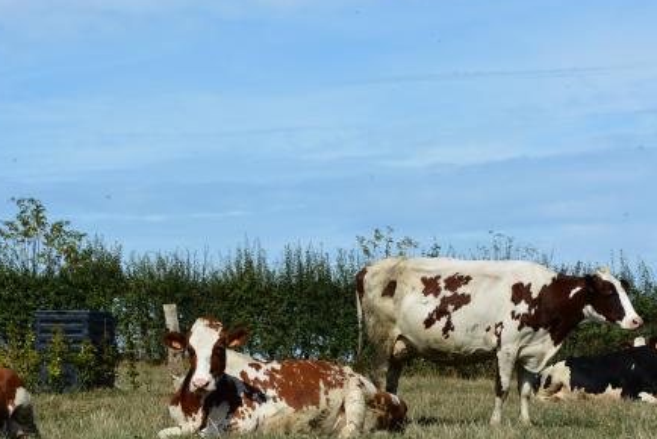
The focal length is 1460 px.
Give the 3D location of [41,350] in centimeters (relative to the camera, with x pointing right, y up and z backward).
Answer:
(-508, -233, -2604)

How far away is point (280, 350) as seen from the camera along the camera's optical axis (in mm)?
31241

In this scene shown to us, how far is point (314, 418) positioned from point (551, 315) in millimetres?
4462

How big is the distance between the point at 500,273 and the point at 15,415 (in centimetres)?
709

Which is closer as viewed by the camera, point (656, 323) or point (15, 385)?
point (15, 385)

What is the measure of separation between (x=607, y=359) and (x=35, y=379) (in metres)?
10.0

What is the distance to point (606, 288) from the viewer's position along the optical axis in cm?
2050

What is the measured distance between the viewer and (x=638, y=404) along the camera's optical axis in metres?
23.1

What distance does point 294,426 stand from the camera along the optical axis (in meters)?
16.6

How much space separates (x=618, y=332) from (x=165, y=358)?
32.7ft

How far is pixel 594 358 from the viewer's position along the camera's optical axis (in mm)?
26133

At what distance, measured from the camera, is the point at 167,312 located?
899 inches

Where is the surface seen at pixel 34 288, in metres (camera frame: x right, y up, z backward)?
(-6.27, -1.48, -31.39)

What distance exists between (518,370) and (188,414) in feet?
18.2

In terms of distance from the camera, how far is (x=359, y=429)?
651 inches

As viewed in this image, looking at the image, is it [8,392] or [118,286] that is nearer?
[8,392]

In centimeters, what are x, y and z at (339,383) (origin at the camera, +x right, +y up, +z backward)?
(13, -191, -1689)

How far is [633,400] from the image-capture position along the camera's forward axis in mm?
24939

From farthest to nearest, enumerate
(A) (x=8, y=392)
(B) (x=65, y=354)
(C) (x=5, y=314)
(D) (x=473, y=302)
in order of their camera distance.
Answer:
(C) (x=5, y=314), (B) (x=65, y=354), (D) (x=473, y=302), (A) (x=8, y=392)

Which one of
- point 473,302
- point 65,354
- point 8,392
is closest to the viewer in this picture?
point 8,392

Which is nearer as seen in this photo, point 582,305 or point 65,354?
point 582,305

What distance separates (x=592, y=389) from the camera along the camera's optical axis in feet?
84.0

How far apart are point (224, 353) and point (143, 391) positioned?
30.3 feet
